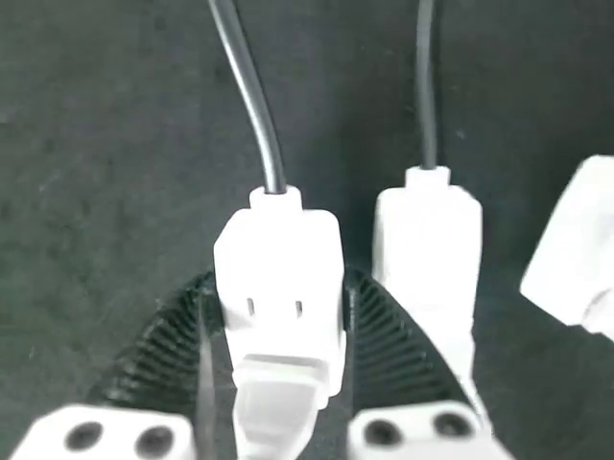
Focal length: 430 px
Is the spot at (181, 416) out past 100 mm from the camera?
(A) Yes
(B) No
B
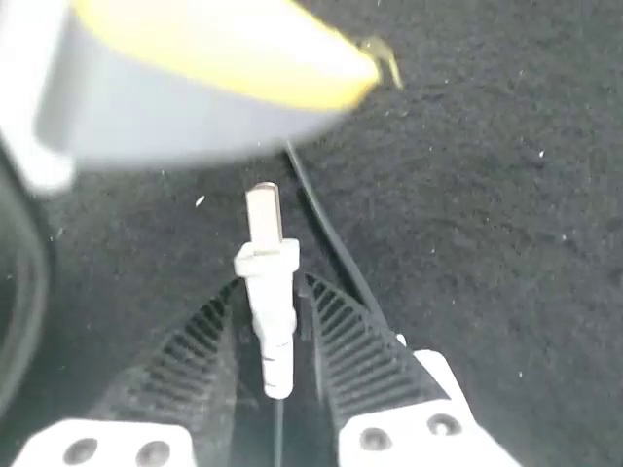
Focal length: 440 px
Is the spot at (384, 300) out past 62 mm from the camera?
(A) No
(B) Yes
B
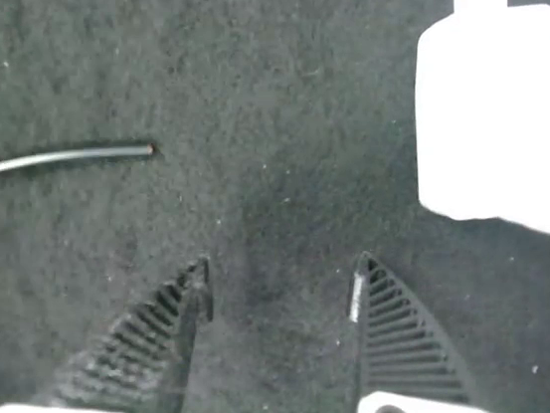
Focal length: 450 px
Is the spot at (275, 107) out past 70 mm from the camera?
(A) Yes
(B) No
A
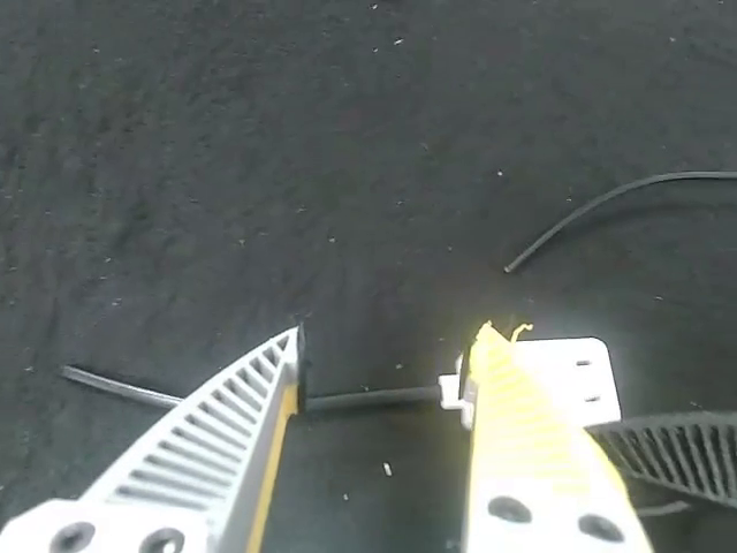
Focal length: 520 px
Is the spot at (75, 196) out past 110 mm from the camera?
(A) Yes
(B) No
A
